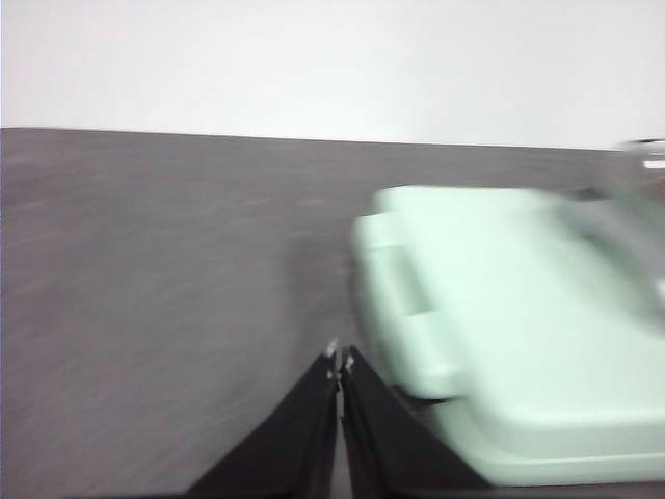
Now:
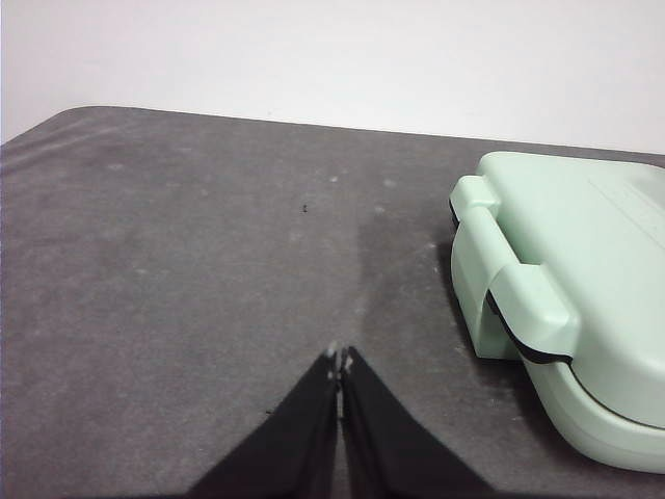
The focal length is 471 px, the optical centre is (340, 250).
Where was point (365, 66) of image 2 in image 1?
[277, 78]
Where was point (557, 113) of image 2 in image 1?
[458, 116]
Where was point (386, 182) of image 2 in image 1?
[305, 201]
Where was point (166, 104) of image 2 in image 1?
[76, 122]
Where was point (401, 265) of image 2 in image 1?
[321, 294]
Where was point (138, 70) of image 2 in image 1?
[42, 90]
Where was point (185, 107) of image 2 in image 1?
[96, 124]
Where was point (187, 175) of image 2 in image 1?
[108, 209]
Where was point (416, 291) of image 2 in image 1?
[335, 320]
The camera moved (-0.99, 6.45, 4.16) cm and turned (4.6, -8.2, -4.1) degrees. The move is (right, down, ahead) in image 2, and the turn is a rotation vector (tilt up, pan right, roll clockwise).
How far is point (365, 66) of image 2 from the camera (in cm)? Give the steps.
Match in image 1: (277, 78)
Lens distortion: small
Without the rotation = (277, 78) rotated by (-4.6, 8.2, 4.1) degrees = (356, 119)
Disparity in y = 119 − 66 = 53 px
Pixels from centre = 119 − 250 = -131 px
Depth = (focal length × move down − pixels from centre × move ahead) / disparity = (471 × 6.45 − (-131) × 4.16) / 53 = (3037.95 − (-544.96)) / 53 = 3582.91 / 53 = 67.6 cm
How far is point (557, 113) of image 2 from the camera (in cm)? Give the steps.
Match in image 1: (458, 116)
Lens distortion: small
Without the rotation = (458, 116) rotated by (-4.6, 8.2, 4.1) degrees = (538, 162)
Disparity in y = 162 − 113 = 49 px
Pixels from centre = 162 − 250 = -88 px
Depth = (focal length × move down − pixels from centre × move ahead) / disparity = (471 × 6.45 − (-88) × 4.16) / 49 = (3037.95 − (-366.08)) / 49 = 3404.03 / 49 = 69.5 cm
